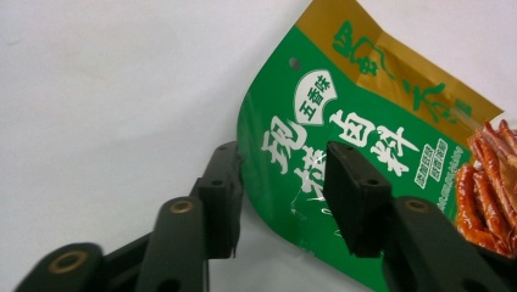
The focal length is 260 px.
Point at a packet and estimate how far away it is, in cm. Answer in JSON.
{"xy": [345, 88], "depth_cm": 15.8}
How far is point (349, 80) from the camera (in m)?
0.161
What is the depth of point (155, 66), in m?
0.139
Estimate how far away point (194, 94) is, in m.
0.139
